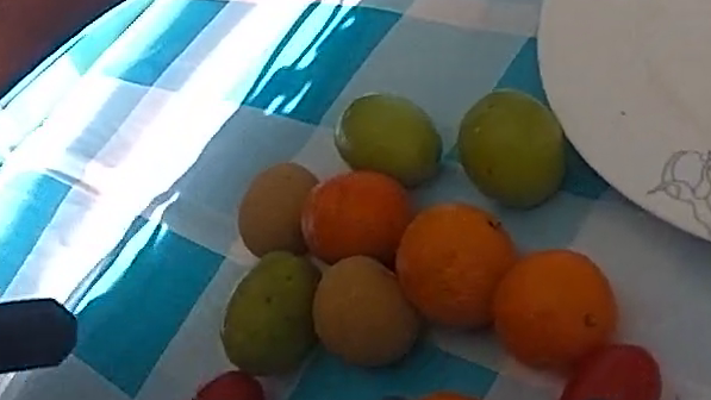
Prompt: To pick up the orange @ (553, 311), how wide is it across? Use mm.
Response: 29 millimeters

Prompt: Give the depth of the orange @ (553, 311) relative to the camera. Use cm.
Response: 20.4 centimeters

